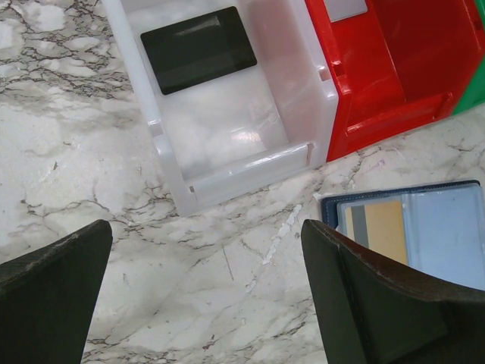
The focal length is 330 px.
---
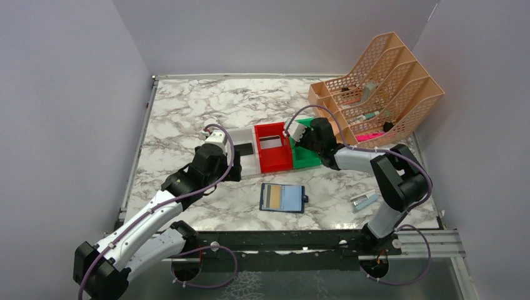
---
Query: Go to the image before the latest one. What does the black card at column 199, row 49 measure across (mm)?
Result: About 53 mm.
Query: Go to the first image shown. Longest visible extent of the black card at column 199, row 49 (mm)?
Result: About 84 mm.
